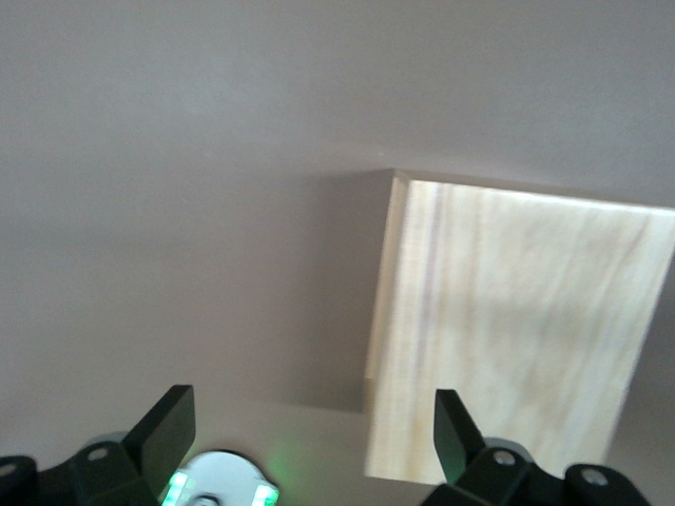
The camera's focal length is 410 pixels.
Tell me the distance from the camera to point (439, 299).
Answer:
Close to 16.2 inches.
Find the distance between point (73, 277) and point (154, 61).
Answer:
Looks like 14.5 inches.
Camera-wise, point (572, 333) or point (154, 61), which is closer?
Answer:
Pretty sure it's point (572, 333).
Work out which of point (521, 258) and point (73, 277) is closer to the camera.
Answer:
Point (521, 258).
If I'm looking through this camera, how far away is point (170, 225)?
Answer:
Close to 24.9 inches.
what is distance of point (638, 121) to the camera
Answer:
About 22.0 inches.
